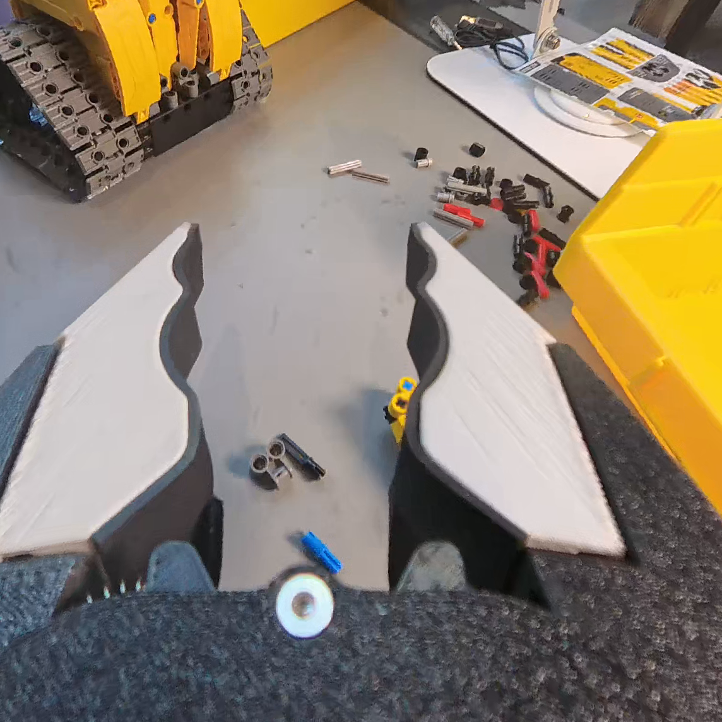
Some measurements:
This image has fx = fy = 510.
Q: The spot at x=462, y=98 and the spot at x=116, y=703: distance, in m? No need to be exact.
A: Close to 0.41 metres.
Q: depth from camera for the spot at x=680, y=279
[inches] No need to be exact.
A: About 11 inches from the camera.
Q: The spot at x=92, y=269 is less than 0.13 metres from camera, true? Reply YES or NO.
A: NO.
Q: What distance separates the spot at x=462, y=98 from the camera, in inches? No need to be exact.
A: Approximately 14 inches.
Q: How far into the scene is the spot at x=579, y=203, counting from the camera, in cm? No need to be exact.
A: 32 centimetres or so.
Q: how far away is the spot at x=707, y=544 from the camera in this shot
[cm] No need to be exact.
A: The spot at x=707, y=544 sits about 7 centimetres away.
